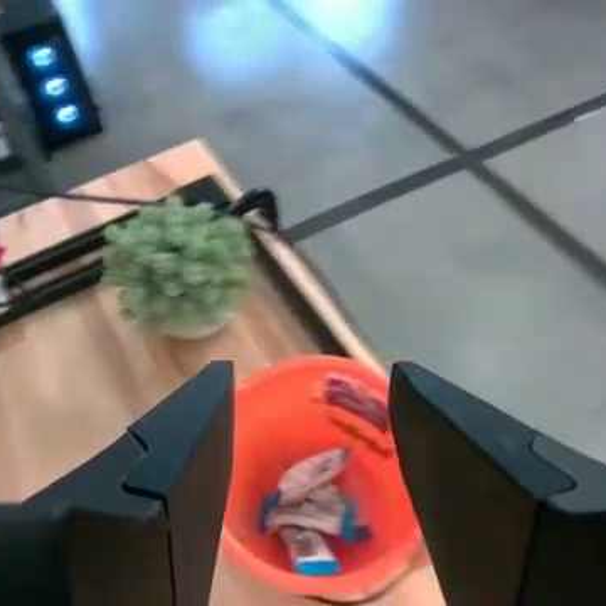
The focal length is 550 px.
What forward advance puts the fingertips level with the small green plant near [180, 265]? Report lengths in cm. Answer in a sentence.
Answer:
The remaining forward travel before the fingers are even with the small green plant near [180, 265] is 40.1 centimetres.
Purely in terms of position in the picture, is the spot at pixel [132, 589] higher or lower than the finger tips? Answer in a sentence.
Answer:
In the picture, the spot at pixel [132, 589] appears lower than the finger tips.
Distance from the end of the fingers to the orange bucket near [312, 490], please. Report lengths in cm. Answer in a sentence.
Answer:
The gap from the gripper tips to the orange bucket near [312, 490] is around 38.3 centimetres.
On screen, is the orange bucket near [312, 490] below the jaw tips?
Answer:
Yes.
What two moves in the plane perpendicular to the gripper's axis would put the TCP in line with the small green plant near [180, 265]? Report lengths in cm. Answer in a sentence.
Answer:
The sideways and vertical offset from the gripper's axis to the small green plant near [180, 265] is 10.0 centimetres to the left and 9.7 centimetres down.
